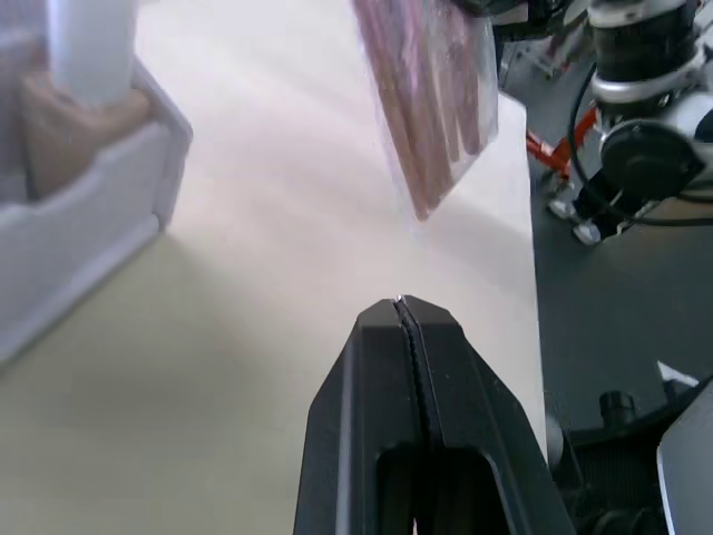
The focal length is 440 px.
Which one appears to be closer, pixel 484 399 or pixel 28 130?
pixel 484 399

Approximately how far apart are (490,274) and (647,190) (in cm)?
13.8

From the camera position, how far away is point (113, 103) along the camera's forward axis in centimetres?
15.7

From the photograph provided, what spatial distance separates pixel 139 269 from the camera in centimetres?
20.7

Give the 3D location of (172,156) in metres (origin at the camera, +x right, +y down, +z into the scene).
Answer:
(-0.082, -0.048, 0.194)

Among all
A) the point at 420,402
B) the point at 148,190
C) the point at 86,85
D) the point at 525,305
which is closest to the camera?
the point at 420,402

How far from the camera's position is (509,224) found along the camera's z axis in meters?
0.379

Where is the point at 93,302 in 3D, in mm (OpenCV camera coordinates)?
(-114, 16, 188)

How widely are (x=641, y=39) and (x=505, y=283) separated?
18.6 cm

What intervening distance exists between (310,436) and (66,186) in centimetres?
15.8

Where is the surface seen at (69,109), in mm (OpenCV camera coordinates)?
(-98, -53, 149)

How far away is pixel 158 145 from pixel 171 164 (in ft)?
0.055

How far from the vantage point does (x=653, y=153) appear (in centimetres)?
31.4

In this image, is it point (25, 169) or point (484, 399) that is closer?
point (484, 399)

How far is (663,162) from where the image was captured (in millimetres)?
312

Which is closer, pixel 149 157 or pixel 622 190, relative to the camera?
pixel 149 157

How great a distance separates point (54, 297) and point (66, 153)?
0.173ft

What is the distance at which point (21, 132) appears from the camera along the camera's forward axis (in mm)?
158

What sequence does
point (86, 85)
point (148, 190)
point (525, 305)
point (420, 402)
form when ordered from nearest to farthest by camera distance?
1. point (420, 402)
2. point (86, 85)
3. point (148, 190)
4. point (525, 305)

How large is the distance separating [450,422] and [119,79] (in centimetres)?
16.1

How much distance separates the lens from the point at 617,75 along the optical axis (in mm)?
312

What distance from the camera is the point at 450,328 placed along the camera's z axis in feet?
0.249

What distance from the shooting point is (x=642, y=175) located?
32.8 centimetres
